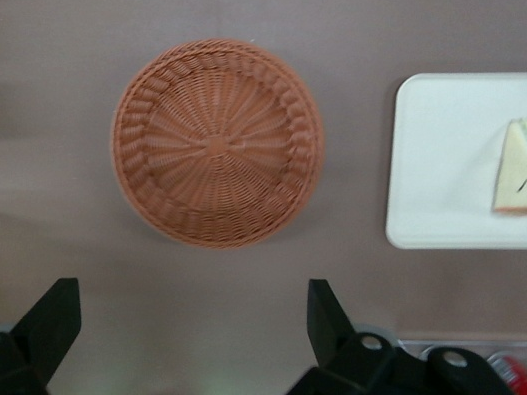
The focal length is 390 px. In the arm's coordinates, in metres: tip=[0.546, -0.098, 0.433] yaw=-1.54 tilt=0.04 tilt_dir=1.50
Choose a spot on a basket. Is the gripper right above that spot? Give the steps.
Basket: pixel (215, 142)
Spot straight below the gripper: (226, 149)
Offset right in the picture ≈ -0.017 m
Offset up in the picture ≈ 0.012 m
Picture right, in the arm's axes = (cos(yaw), sin(yaw)) = (cos(-1.54), sin(-1.54)) = (0.031, -1.000)
Picture up, in the arm's axes = (-sin(yaw), cos(yaw)) = (1.000, 0.031)
Move = offset right × picture right + offset up × picture up = -0.017 × (0.031, -1.000) + 0.012 × (1.000, 0.031) = (0.011, 0.017) m
New position = tip + move = (0.546, -0.098) + (0.011, 0.017) = (0.557, -0.081) m
Length of the move = √(0.011² + 0.017²) = 0.02025 m
Lined up (within 0.02 m)? 0.02025 ≥ 0.02, so no
